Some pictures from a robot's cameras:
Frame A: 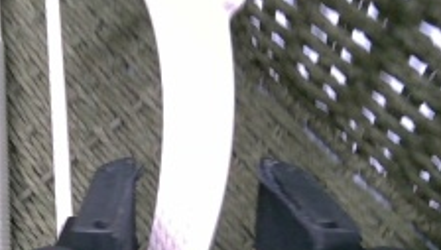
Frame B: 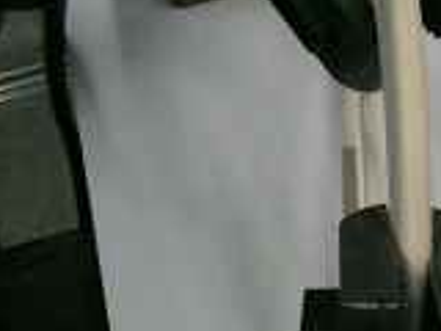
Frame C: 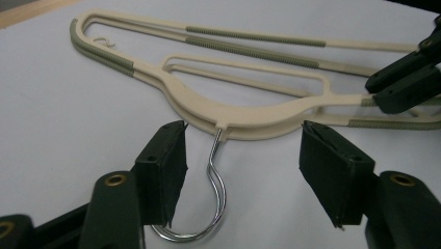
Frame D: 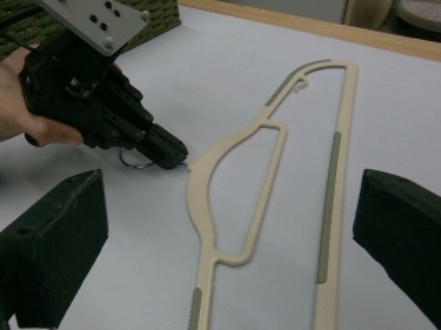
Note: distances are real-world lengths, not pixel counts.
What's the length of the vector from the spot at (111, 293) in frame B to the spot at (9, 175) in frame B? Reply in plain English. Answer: Looks like 1.11 m.
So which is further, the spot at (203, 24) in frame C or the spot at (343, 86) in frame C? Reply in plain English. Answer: The spot at (203, 24) in frame C is the more distant one.
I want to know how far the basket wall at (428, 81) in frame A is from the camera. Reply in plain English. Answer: The camera is 0.13 m from the basket wall at (428, 81) in frame A.
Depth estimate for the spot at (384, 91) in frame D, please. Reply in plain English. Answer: Estimated at 0.32 m.
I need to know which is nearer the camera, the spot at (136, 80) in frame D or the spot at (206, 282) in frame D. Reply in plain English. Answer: The spot at (206, 282) in frame D is the nearer one.
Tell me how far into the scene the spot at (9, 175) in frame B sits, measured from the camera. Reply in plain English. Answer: Looks like 1.29 m.
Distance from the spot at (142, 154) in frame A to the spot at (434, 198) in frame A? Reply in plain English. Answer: Roughly 0.11 m.
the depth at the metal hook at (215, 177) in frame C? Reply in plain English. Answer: It's roughly 0.16 m from the lens.
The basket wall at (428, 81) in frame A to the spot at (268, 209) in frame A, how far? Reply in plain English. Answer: I'd say 0.06 m.
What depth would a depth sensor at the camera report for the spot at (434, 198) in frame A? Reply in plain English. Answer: I'd say 0.16 m.
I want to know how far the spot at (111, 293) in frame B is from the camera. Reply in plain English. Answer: Close to 0.24 m.
